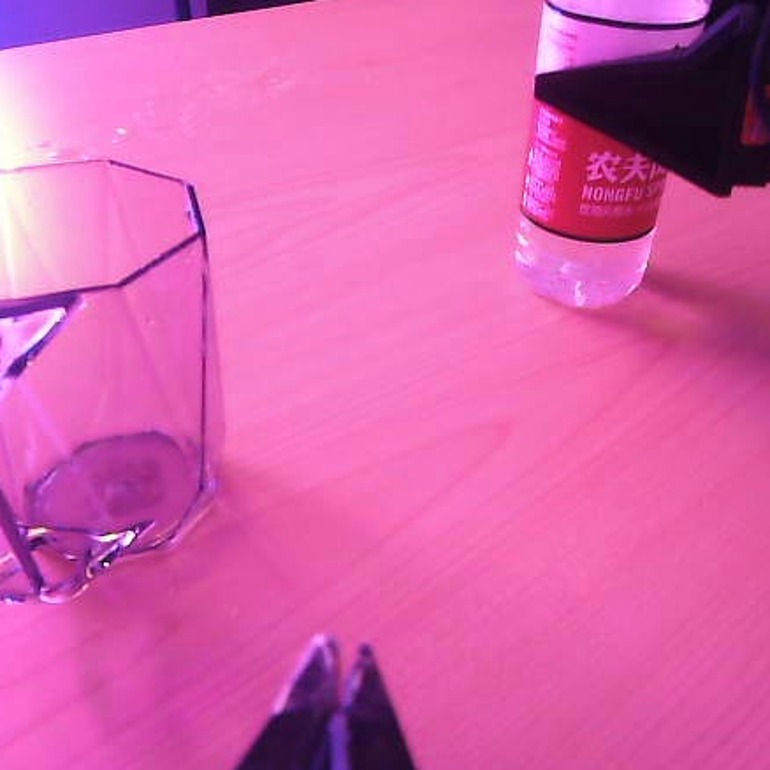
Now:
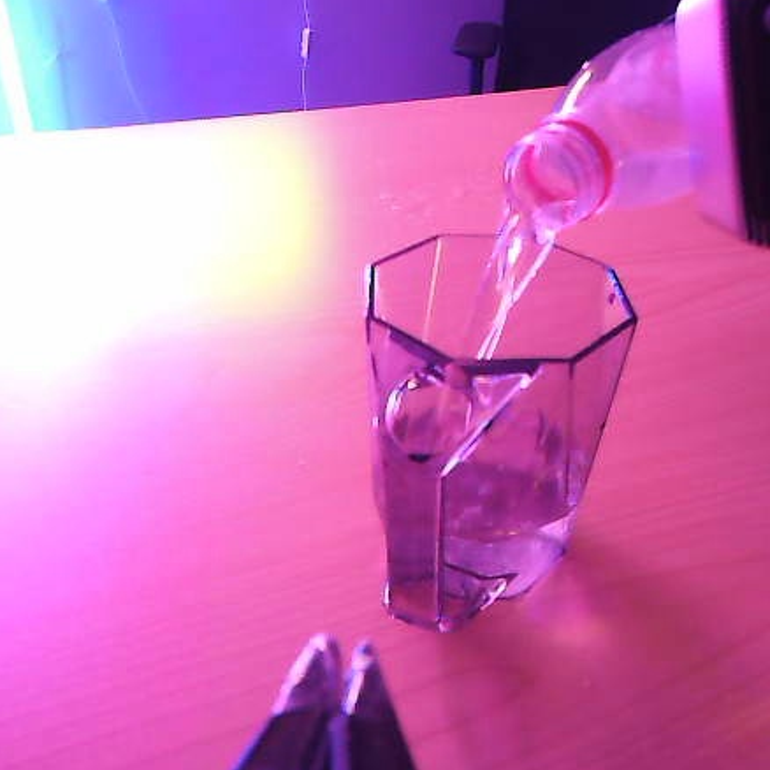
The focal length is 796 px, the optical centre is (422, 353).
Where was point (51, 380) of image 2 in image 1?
out of view
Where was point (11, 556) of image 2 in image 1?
out of view
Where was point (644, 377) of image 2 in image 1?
[313, 297]
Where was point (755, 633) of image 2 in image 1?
[404, 522]
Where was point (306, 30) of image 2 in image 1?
out of view
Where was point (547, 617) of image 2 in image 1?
[199, 556]
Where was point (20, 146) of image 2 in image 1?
out of view
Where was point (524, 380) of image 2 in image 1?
[57, 315]
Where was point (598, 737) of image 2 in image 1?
[245, 662]
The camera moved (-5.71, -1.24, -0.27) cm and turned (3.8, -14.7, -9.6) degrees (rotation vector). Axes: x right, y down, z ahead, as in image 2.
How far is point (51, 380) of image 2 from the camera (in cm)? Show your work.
Same point in image 1: out of view, so can't triangulate
Depth by eye ≈ 36.5 cm
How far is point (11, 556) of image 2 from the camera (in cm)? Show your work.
Same point in image 1: out of view, so can't triangulate
Depth by eye ≈ 27.9 cm
